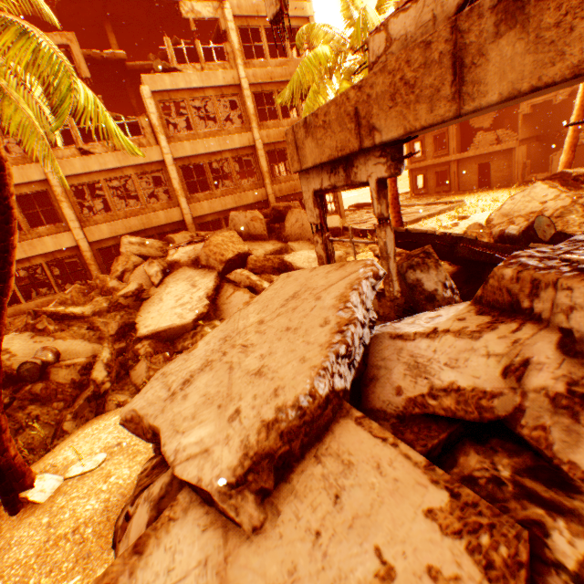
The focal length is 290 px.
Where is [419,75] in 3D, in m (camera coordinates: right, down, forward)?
(1.12, -1.90, 2.56)

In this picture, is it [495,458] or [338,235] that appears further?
[338,235]

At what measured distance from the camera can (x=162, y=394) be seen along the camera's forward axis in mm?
3260

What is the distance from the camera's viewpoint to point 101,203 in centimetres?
2023

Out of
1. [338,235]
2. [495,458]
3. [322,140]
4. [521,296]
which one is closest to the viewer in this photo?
[495,458]

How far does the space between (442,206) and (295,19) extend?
44.4ft

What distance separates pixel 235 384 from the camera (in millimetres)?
2775

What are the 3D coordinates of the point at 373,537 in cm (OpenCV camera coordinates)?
(50, 150, 178)

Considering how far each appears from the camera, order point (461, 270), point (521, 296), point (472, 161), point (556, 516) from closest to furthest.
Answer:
point (556, 516), point (521, 296), point (461, 270), point (472, 161)

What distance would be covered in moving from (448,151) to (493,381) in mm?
29485

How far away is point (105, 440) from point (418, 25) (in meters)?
7.20

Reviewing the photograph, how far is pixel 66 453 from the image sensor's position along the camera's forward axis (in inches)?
203

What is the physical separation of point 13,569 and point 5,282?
3520 mm

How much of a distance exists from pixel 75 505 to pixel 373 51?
6570mm

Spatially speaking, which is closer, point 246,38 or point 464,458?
point 464,458

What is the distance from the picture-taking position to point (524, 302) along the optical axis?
251 centimetres

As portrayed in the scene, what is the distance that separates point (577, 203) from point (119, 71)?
2380 centimetres

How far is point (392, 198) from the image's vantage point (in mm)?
12070

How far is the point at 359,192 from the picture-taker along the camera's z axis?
44.2m

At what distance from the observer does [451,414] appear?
2.41 metres

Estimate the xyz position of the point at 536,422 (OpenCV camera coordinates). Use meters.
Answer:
(1.75, 0.93, 2.09)

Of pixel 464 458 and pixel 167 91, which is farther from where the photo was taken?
pixel 167 91

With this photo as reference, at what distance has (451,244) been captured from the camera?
5.12 metres
